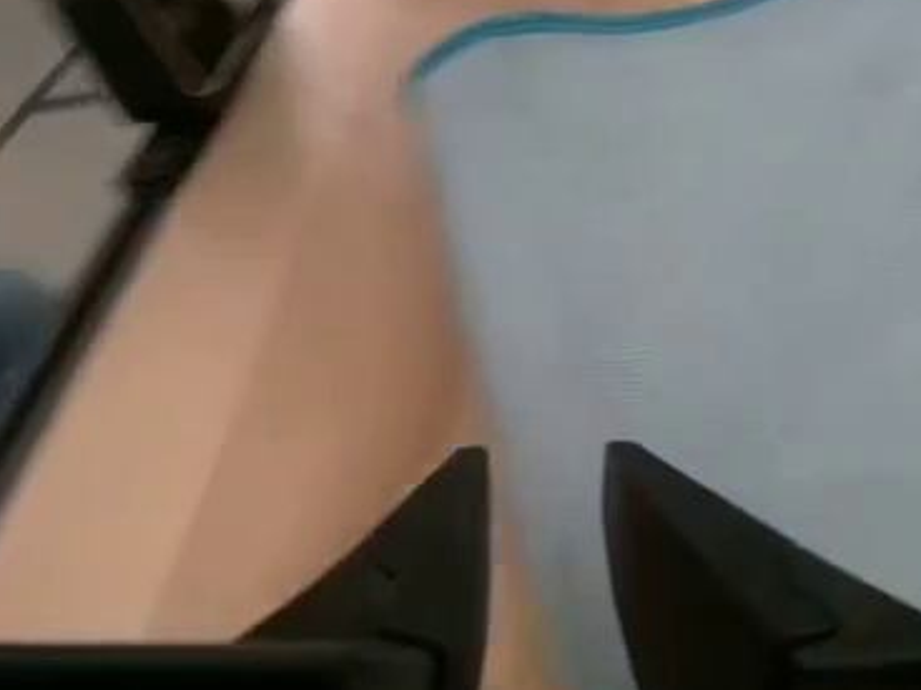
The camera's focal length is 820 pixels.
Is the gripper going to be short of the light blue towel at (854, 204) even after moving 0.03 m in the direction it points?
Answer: Yes
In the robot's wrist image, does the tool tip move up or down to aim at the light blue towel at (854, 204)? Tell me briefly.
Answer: Up.
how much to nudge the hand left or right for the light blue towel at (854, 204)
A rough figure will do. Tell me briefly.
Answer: From here, 0.06 m right.
